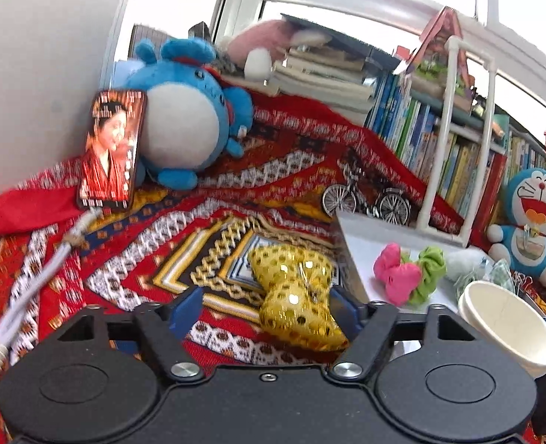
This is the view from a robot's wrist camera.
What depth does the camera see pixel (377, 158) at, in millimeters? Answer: ~495 millimeters
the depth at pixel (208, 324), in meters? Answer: ~0.190 meters
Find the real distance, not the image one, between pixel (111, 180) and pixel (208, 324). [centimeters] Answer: ~22.8 centimeters
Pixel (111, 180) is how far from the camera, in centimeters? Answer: ~30.0 centimeters
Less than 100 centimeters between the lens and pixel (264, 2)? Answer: yes
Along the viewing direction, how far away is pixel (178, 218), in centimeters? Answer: ~31.0 centimeters
